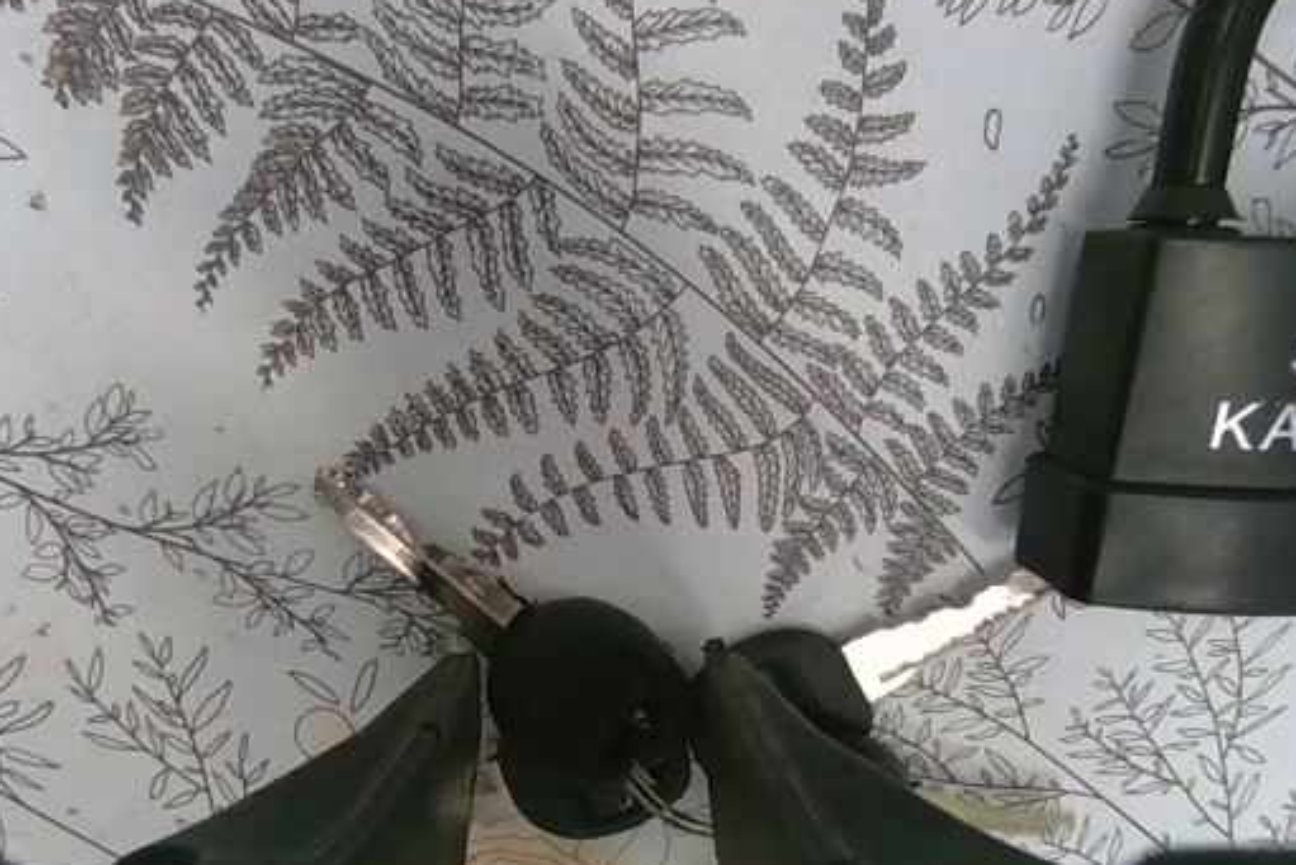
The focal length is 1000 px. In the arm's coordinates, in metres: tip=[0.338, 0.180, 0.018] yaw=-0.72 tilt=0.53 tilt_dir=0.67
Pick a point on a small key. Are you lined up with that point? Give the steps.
Small key: pixel (584, 686)
Spot straight below the gripper: (590, 674)
Error right in the picture ≈ -0.001 m
Error up in the picture ≈ 0.000 m
Picture right, in the arm's axes = (cos(yaw), sin(yaw)) = (cos(-0.72), sin(-0.72)) = (0.752, -0.659)
Picture up, in the arm's axes = (-sin(yaw), cos(yaw)) = (0.659, 0.752)
Move = error right × picture right + error up × picture up = -0.001 × (0.752, -0.659) + 0.000 × (0.659, 0.752) = (-0.001, 0.001) m
New position = tip + move = (0.338, 0.180) + (-0.001, 0.001) = (0.337, 0.181) m
Length of the move = √((-0.001)² + 0.001²) = 0.001 m
Lined up (within 0.02 m)? 0.001 < 0.02, so yes
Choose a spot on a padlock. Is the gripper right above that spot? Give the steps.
Padlock: pixel (1221, 470)
Spot straight below the gripper: (590, 674)
Error right in the picture ≈ 0.079 m
Error up in the picture ≈ 0.035 m
Picture right, in the arm's axes = (cos(yaw), sin(yaw)) = (cos(-0.72), sin(-0.72)) = (0.752, -0.659)
Picture up, in the arm's axes = (-sin(yaw), cos(yaw)) = (0.659, 0.752)
Move = error right × picture right + error up × picture up = 0.079 × (0.752, -0.659) + 0.035 × (0.659, 0.752) = (0.082, -0.026) m
New position = tip + move = (0.338, 0.180) + (0.082, -0.026) = (0.420, 0.154) m
Length of the move = √(0.082² + (-0.026)²) = 0.086 m
Lined up (within 0.02 m)? 0.086 ≥ 0.02, so no
